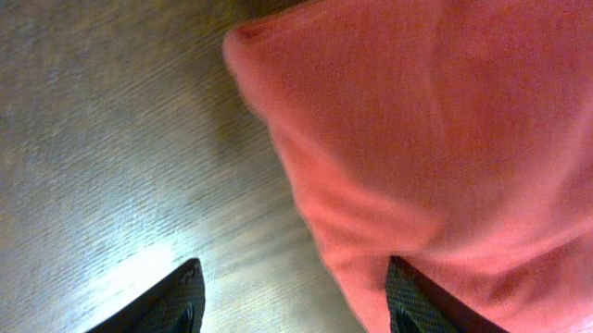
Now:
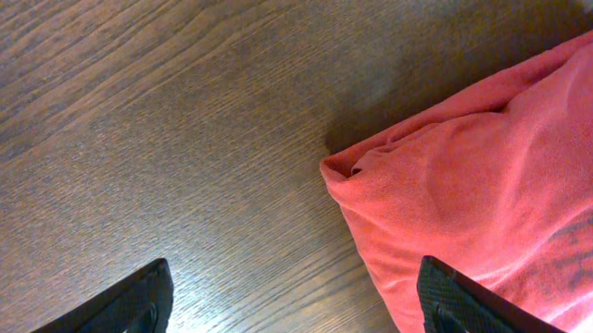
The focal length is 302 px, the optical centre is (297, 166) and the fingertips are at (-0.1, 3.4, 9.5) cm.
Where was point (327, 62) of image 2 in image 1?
out of view
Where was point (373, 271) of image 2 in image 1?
[317, 233]
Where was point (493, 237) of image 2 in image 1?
[543, 189]
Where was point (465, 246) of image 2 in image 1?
[490, 202]
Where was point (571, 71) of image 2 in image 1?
out of view
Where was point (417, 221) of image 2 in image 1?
[397, 148]
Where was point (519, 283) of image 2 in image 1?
[550, 265]
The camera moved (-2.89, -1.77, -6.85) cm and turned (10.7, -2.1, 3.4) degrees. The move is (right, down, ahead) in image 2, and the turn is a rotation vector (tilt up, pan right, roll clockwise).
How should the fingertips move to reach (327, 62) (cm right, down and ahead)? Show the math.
Match in image 1: out of view, so can't triangulate
Estimated depth ≈ 15.2 cm
Right of the camera = (x - centre x) * depth / focal length = (327 - 297) * 15.2 / 302 = 1.5 cm
Down from the camera = (y - centre y) * depth / focal length = (62 - 166) * 15.2 / 302 = -5.2 cm
Offset = (right, down, depth) - fingertips = (1.5, -5.2, 15.2) - (-0.1, 3.4, 9.5) = (1.6, -8.6, 5.7) cm
Would the fingertips close on that exact spot? no
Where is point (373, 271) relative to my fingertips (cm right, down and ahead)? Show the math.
Match in image 1: (317, 233)
Lens distortion: small
Without the rotation = (317, 233) rotated by (-10.7, 2.1, -3.4) degrees = (336, 294)
Parallax in x = 336 - 373 = -37 px
Pixels from centre = 336 - 297 = 39 px
Depth = (focal length * move right - pixels from centre * move ahead) / parallax = (302 * (-2.89) - 39 * (-6.85)) / (-37) = (-872.78 - (-267.15)) / (-37) = -605.63 / (-37) = 16.4 cm
Right of the camera = (x - centre x) * depth / focal length = (373 - 297) * 16.4 / 302 = 4.1 cm
Down from the camera = (y - centre y) * depth / focal length = (271 - 166) * 16.4 / 302 = 5.7 cm
Offset = (right, down, depth) - fingertips = (4.1, 5.7, 16.4) - (-0.1, 3.4, 9.5) = (4.2, 2.3, 6.9) cm
Would the fingertips close on that exact spot? no
